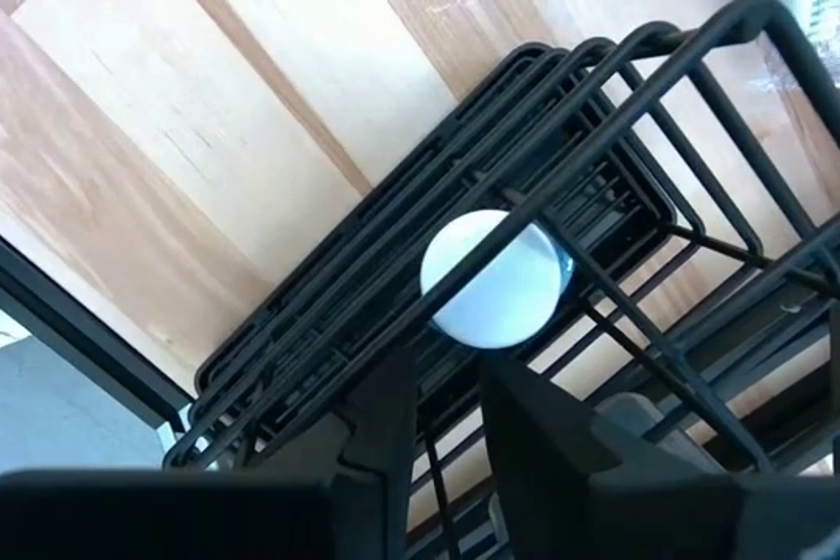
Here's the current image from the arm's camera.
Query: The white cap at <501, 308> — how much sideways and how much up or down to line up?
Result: Just 0.8 centimetres to the right and 1.8 centimetres up.
